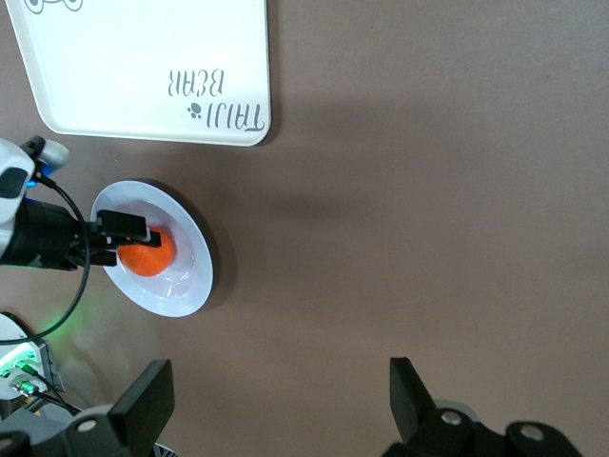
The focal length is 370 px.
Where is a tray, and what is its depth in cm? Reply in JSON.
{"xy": [172, 70], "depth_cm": 44.7}
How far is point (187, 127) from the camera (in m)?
0.469
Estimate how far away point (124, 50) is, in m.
0.461
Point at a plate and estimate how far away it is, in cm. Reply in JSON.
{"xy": [178, 290], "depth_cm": 55.9}
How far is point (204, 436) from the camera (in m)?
0.734
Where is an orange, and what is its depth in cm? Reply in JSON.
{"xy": [147, 261], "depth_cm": 50.9}
